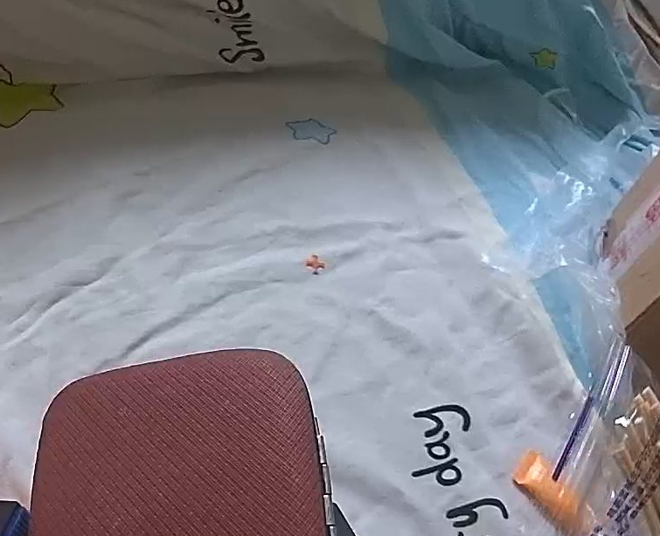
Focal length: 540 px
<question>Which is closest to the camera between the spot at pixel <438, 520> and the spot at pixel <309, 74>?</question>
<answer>The spot at pixel <438, 520>.</answer>
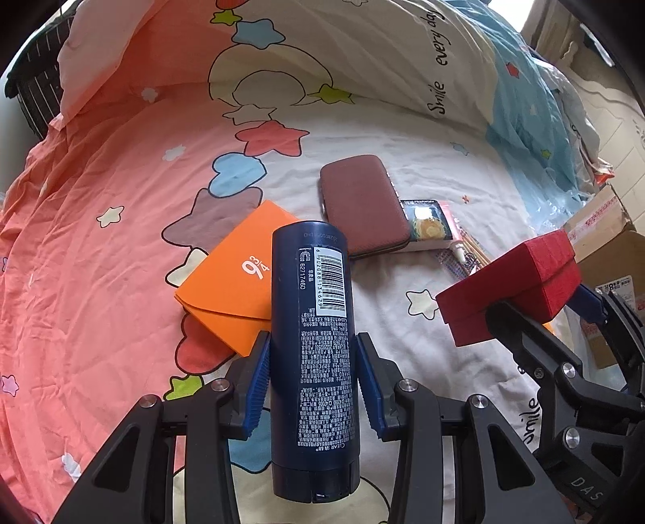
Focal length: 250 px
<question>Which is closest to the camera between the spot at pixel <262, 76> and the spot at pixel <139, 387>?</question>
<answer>The spot at pixel <139, 387>.</answer>
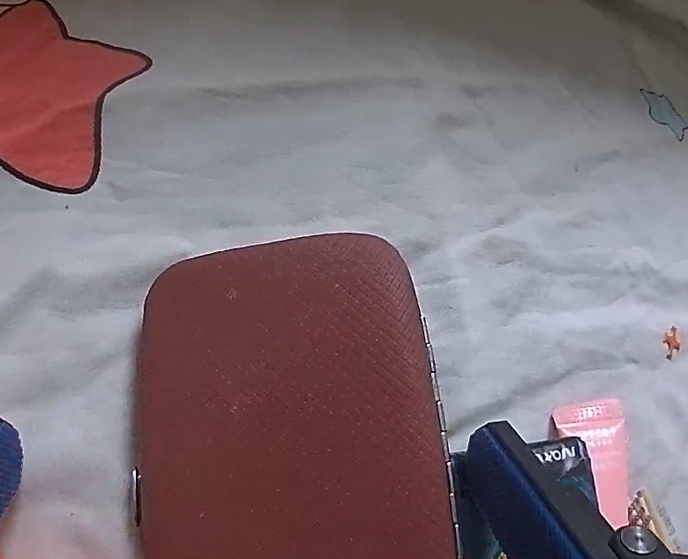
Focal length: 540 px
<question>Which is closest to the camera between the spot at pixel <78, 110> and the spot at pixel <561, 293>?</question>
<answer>The spot at pixel <78, 110>.</answer>
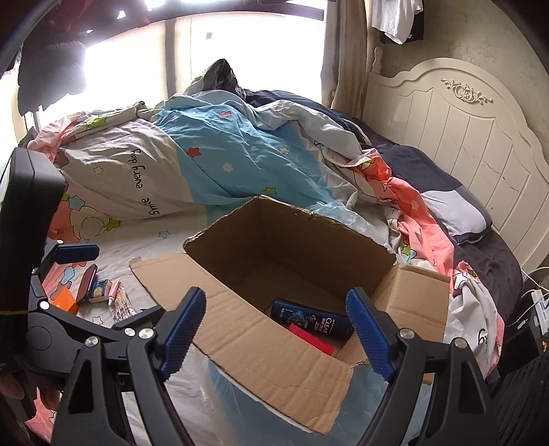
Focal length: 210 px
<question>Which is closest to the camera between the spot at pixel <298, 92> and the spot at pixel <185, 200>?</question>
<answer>The spot at pixel <185, 200>.</answer>
